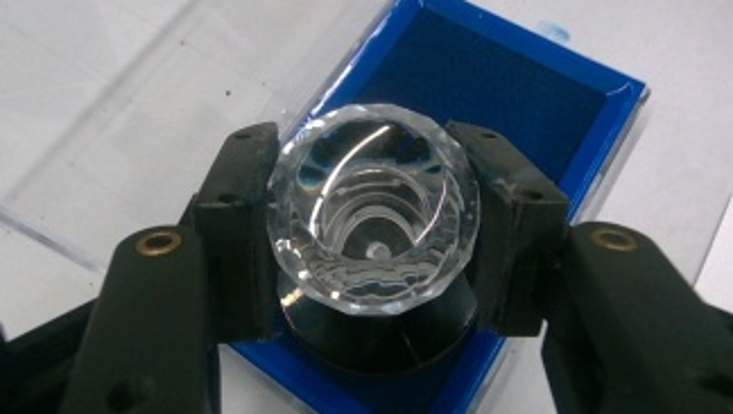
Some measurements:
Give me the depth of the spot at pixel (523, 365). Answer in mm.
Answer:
143 mm
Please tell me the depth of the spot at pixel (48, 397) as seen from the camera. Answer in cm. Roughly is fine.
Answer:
6 cm
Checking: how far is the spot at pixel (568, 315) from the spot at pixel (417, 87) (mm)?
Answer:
97 mm
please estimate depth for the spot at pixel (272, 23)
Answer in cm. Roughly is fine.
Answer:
18 cm
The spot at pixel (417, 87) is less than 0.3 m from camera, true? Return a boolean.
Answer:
True
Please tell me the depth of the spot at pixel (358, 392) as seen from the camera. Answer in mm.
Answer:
127 mm
